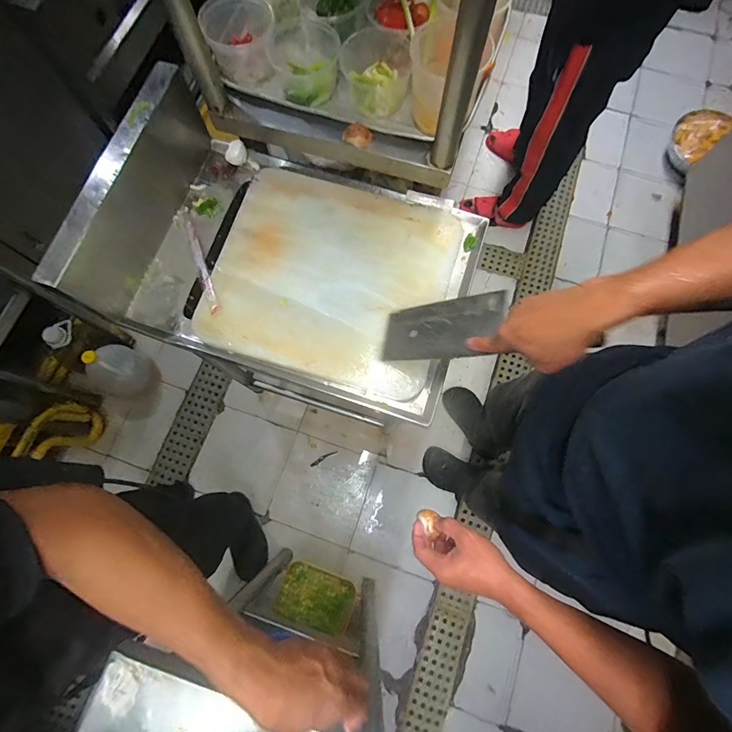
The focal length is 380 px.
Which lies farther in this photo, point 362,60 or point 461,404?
point 461,404

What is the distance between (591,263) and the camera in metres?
1.49

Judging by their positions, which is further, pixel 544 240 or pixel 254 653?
pixel 544 240

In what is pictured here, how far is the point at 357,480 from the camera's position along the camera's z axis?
4.282ft

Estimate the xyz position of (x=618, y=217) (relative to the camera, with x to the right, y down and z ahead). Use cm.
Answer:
(102.8, -60.2, 156.6)

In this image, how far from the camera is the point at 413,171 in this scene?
628 mm

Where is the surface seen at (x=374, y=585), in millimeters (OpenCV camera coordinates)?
(27, 690, 1210)

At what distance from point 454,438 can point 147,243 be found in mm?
1070

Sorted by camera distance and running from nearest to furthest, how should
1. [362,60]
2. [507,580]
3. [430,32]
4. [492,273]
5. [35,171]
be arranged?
[507,580] → [430,32] → [362,60] → [35,171] → [492,273]

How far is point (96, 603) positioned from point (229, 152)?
0.72 metres

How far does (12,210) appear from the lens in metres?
1.07

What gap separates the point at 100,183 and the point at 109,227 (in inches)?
4.03

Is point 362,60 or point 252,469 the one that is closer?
point 362,60

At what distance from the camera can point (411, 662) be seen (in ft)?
3.82

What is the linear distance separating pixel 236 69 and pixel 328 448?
1.04 metres

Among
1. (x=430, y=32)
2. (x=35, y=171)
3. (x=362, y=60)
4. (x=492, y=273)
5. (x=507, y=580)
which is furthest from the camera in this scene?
(x=492, y=273)

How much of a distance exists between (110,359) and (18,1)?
90.1 cm

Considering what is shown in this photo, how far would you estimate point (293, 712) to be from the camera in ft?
1.13

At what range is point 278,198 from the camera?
68.1 cm

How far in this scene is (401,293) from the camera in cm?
64.8

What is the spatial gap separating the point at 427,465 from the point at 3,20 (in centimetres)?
163.9

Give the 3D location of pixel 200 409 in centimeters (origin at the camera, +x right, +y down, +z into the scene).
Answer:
(-58.5, 15.5, 136.4)

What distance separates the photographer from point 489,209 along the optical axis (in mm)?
1462
